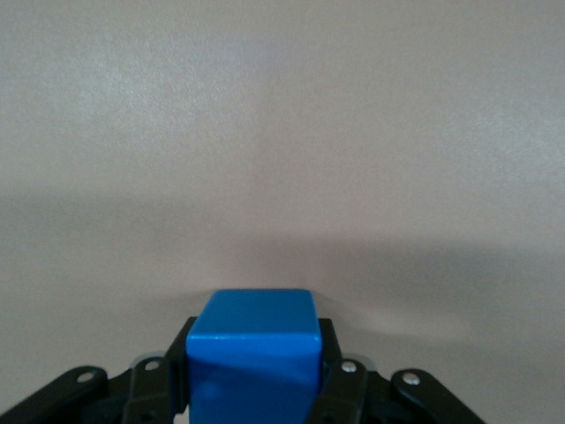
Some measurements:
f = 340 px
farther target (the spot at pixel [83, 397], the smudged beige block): Not in view.
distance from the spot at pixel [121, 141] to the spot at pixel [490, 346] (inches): 8.1
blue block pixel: [254, 349]
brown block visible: No.
